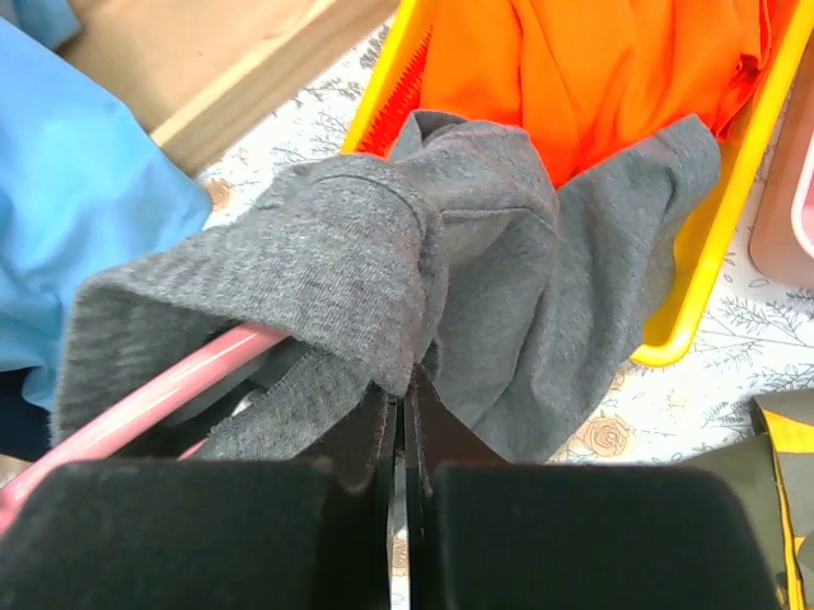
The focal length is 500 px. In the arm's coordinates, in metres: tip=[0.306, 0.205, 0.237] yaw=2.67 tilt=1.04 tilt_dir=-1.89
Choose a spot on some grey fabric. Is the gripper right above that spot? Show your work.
Grey fabric: at (351, 257)
Where the gripper would land: (402, 374)
Error right in the image ≈ -0.001 m
Error up in the image ≈ 0.025 m
Image right, in the arm's axes = (cos(yaw), sin(yaw)) = (cos(2.67), sin(2.67)) = (-0.891, 0.454)
Image up, in the arm's axes = (-sin(yaw), cos(yaw)) = (-0.454, -0.891)
Move = error right * image right + error up * image up = -0.001 * (-0.891, 0.454) + 0.025 * (-0.454, -0.891) = (-0.010, -0.023) m
New position = tip + move = (0.306, 0.205) + (-0.010, -0.023) = (0.296, 0.182) m
Distance to move = sqrt((-0.010)^2 + (-0.023)^2) = 0.025 m
Lined up (within 0.02 m)? 0.025 >= 0.02, so no
